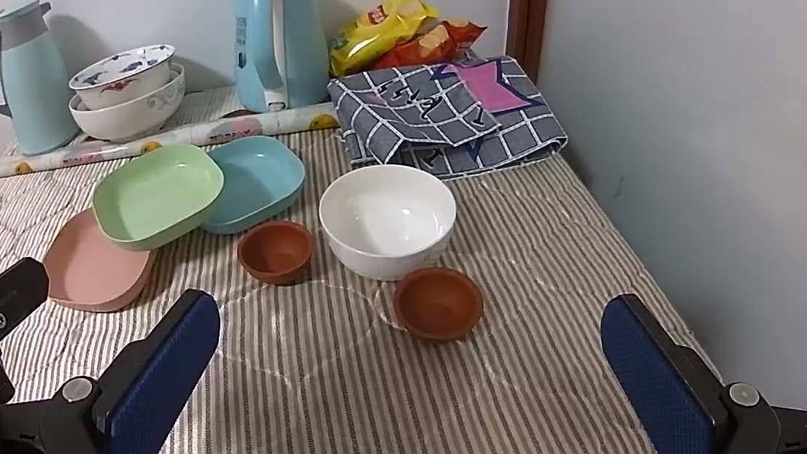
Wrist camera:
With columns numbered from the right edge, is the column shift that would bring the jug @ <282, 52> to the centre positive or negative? negative
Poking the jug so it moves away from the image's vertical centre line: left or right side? right
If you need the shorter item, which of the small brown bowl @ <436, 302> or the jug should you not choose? the jug
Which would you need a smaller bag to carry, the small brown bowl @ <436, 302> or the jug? the small brown bowl
